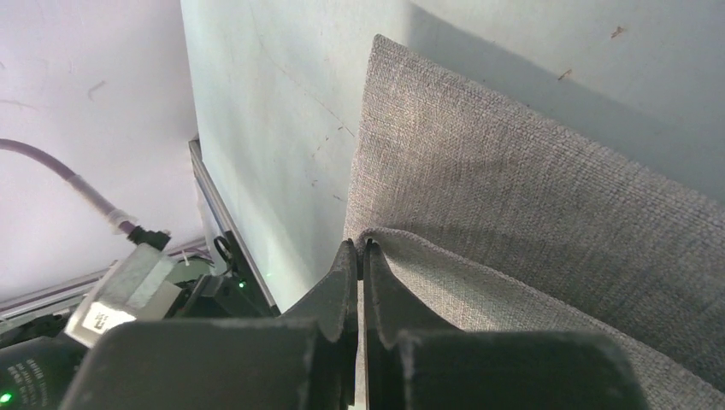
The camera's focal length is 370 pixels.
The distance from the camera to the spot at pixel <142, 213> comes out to 71.8 cm.
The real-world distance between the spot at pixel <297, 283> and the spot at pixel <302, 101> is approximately 19.1 cm.
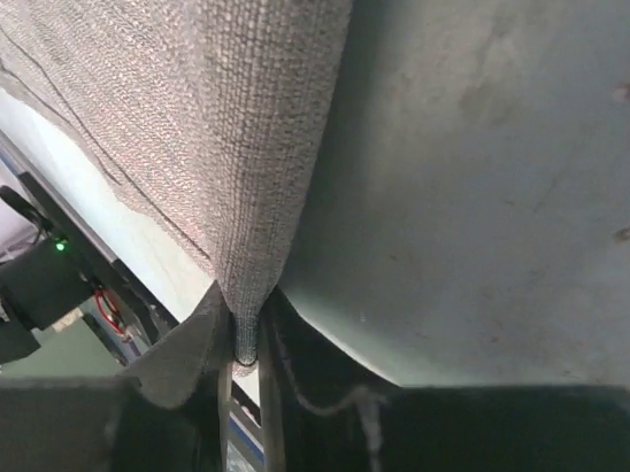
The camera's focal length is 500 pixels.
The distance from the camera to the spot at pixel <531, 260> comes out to 7.3 cm.
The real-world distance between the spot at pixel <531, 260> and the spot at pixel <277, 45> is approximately 4.6 cm.
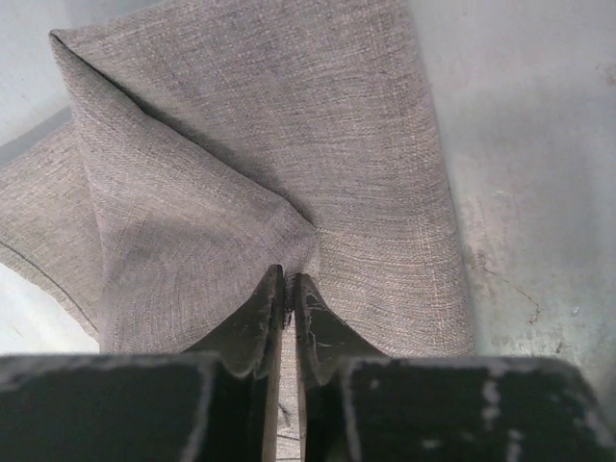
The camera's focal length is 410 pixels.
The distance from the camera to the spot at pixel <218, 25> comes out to 12.8 cm.
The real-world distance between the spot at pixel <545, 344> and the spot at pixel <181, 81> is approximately 17.0 cm.
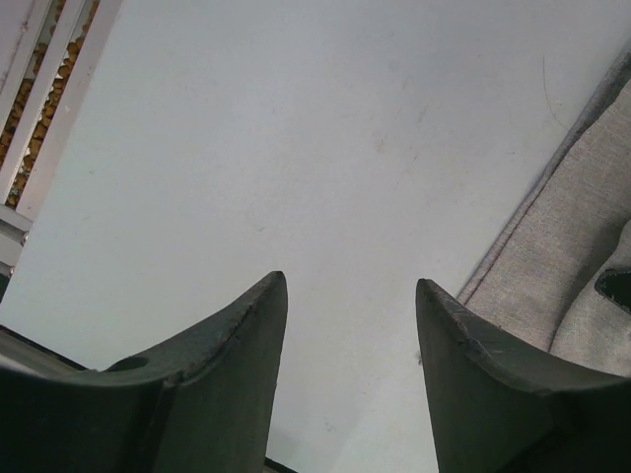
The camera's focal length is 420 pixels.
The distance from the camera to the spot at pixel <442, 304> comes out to 11.0 cm.
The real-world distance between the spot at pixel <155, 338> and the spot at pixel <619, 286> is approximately 29.5 cm.
